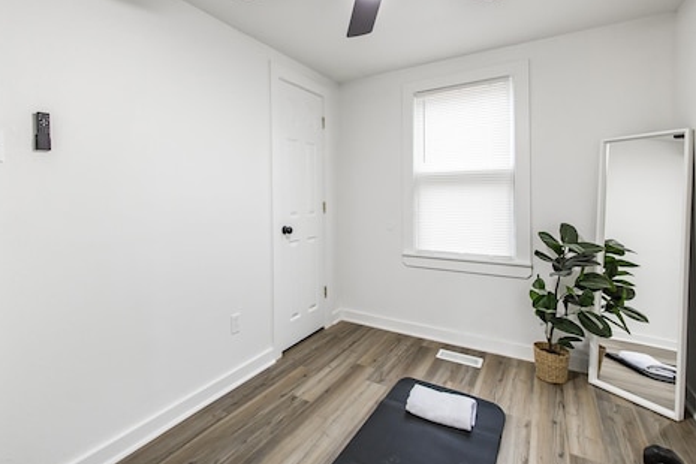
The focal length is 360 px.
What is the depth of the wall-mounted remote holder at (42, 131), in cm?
149.9
